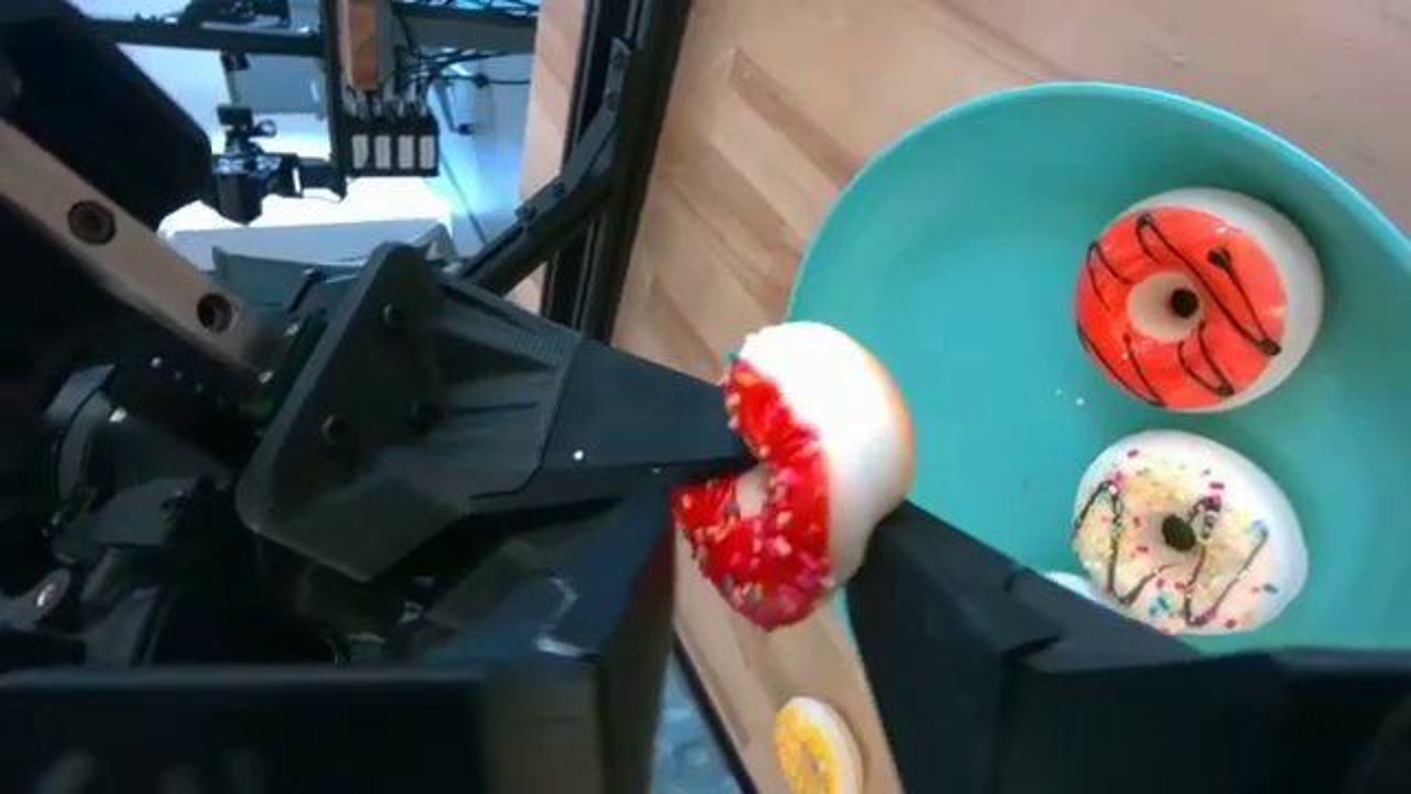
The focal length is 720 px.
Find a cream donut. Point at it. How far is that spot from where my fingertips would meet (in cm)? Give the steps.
Where the fingertips would meet: at (772, 519), depth ≈ 10.9 cm
Cream donut: at (1187, 537), depth ≈ 15.9 cm
Ahead = object depth - fingertip depth = 15.9 - 10.9 = 5.0 cm
Right of the fingertips ≈ 9.8 cm
Down from the fingertips ≈ 1.3 cm
Straight-line distance = √(ahead² + right² + down²) = √(5.0² + 9.8² + 1.3²) = 11.1 cm
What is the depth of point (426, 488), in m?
0.121
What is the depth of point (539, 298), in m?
0.530
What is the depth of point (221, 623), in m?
0.136
